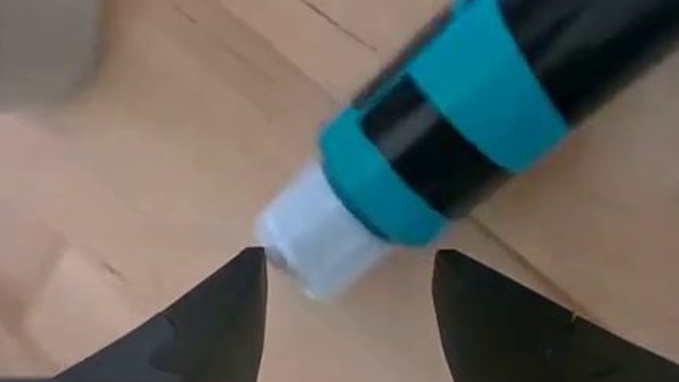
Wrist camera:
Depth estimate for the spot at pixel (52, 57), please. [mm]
135
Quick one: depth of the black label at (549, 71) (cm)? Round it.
9
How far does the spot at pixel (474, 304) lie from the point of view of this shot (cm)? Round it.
9
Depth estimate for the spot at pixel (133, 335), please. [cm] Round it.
7
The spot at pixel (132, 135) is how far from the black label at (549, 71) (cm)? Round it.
12
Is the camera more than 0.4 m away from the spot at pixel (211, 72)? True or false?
false
